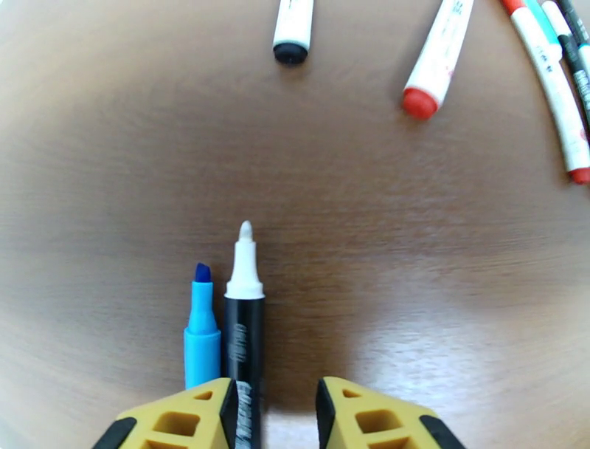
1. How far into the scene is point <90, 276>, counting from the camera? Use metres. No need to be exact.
around 0.13 m
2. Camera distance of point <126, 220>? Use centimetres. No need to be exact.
around 13 cm
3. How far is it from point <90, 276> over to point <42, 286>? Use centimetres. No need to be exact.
around 4 cm
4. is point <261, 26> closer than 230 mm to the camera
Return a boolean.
true
